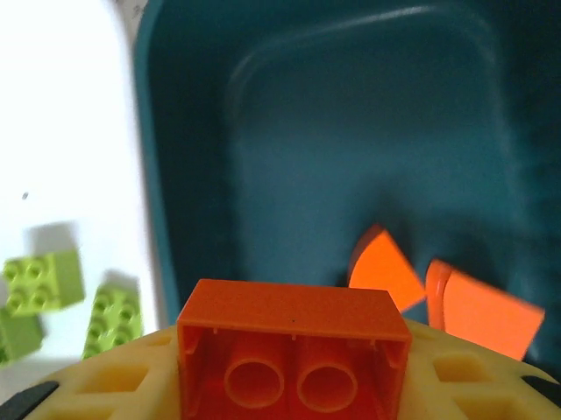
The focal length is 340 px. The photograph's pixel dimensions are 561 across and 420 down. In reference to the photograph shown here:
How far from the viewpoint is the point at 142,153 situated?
12.4cm

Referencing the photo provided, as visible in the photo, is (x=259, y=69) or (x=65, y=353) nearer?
(x=259, y=69)

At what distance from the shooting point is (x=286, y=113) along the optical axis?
17.7 centimetres

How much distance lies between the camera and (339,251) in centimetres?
17.6

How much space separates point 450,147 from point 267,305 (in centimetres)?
13.7

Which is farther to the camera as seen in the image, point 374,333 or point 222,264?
point 222,264

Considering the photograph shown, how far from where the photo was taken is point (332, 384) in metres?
0.070

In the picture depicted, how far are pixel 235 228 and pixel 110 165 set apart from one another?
8.5 centimetres

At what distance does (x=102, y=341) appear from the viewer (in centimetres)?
18.8

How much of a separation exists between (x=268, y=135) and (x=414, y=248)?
0.094 meters

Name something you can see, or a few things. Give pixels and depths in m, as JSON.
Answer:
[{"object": "lime green bricks", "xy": [44, 282], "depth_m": 0.184}, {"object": "orange brick", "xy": [294, 344], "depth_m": 0.070}]

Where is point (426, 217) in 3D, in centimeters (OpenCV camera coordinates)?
(7.1, 0.4, 16.8)

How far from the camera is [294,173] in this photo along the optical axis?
0.585 feet

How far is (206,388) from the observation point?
71 mm

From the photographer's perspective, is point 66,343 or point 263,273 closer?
point 263,273

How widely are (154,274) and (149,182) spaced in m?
0.034

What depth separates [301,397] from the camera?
0.066 meters

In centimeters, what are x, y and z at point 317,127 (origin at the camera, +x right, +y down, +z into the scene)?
(1.8, -4.2, 17.5)
